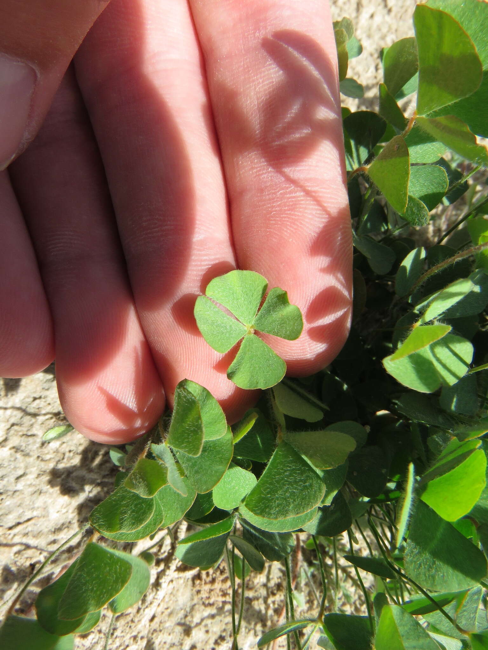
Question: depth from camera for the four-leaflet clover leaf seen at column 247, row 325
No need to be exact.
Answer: 4 inches

